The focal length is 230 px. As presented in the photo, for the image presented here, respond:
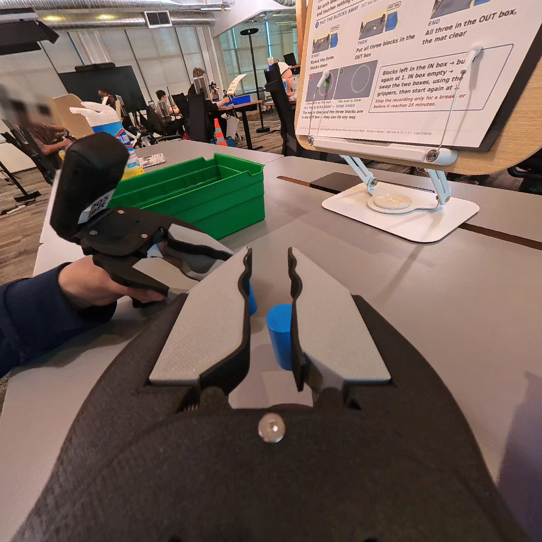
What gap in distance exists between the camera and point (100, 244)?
0.21 meters

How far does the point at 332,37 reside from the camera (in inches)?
12.69

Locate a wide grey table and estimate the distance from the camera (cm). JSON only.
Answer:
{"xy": [410, 293], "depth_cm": 26.3}

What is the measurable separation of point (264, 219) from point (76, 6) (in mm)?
7499

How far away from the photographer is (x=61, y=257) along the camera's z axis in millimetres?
462

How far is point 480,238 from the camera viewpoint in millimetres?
320

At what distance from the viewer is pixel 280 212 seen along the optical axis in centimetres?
47.7

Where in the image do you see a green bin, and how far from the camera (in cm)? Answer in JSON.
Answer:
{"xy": [205, 190], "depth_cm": 35.6}

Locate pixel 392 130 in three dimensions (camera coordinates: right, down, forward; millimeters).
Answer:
(150, -173, 281)

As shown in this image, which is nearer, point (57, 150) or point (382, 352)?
point (382, 352)

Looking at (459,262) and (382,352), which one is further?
(459,262)

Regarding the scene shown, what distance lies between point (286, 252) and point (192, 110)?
8.242 feet

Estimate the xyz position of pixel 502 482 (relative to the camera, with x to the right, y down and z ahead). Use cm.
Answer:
(14.3, 13.0, 14.0)

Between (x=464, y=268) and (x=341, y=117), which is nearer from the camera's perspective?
(x=464, y=268)

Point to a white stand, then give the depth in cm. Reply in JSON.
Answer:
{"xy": [401, 211], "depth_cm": 39.1}

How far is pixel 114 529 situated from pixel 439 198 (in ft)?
1.53

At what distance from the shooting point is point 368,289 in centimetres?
27.7

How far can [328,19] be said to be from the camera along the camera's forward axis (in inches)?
12.63

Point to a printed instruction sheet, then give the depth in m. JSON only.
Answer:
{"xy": [410, 67], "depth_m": 0.254}

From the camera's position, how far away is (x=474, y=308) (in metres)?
0.24

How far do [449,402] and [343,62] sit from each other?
0.42 metres
